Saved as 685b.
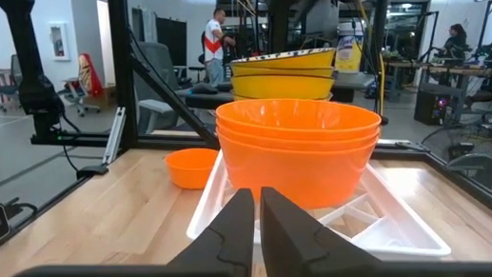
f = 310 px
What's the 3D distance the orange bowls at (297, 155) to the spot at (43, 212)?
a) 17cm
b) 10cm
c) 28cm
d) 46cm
d
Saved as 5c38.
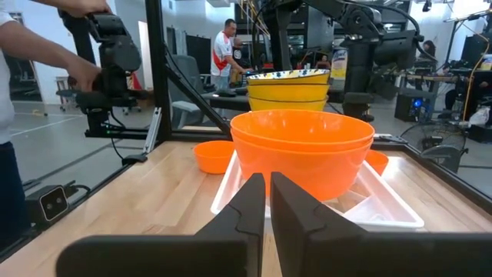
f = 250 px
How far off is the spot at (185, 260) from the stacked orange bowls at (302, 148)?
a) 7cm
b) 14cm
b
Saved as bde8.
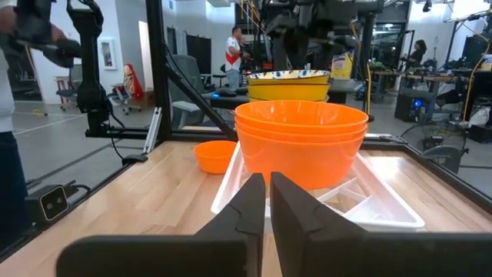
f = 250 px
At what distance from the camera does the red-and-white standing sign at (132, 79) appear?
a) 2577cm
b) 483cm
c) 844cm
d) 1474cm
b
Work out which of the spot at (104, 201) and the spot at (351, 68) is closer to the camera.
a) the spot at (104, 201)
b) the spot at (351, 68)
a
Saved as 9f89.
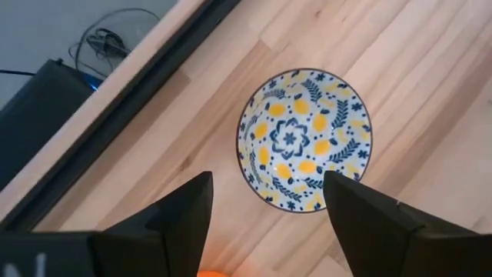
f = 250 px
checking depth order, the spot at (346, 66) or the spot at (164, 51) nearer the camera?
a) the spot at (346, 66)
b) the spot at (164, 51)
b
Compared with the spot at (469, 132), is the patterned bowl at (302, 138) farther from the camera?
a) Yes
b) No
b
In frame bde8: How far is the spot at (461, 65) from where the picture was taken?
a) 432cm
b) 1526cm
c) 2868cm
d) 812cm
a
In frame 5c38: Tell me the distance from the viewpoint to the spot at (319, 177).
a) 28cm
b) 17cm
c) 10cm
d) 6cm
b
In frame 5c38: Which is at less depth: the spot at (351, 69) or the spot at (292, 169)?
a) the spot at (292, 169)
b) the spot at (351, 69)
a
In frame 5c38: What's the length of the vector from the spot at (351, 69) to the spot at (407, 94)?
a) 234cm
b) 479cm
b
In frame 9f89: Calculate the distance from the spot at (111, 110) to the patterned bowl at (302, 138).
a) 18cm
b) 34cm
a
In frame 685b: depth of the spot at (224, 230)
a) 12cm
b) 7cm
b
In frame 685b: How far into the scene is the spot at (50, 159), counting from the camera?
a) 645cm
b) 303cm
b
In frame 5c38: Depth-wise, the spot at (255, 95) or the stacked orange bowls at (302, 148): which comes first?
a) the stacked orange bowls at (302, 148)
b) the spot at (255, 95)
a
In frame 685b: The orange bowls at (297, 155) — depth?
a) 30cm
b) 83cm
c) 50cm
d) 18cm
d
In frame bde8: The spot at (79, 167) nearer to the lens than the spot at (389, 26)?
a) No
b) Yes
b
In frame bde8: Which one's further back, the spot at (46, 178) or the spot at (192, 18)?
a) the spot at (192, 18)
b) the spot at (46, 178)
a
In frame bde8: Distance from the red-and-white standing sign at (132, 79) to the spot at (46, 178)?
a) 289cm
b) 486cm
a
